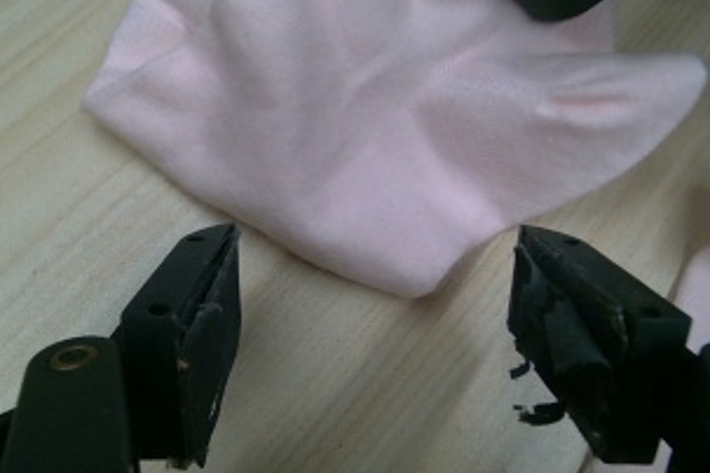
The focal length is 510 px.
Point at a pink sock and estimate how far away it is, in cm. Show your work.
Location: (340, 90)
Edges: (128, 10), (596, 185)
Size in pixels = √((596 − 128)² + (185 − 10)²) = 500 px
Physical size ≈ 12.6 cm
Distance from the camera = focal length × physical size / size in pixels = 510 × 12.6 / 500 = 12.9 cm
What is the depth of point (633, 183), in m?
0.136
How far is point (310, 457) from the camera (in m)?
0.107
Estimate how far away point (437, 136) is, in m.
0.122
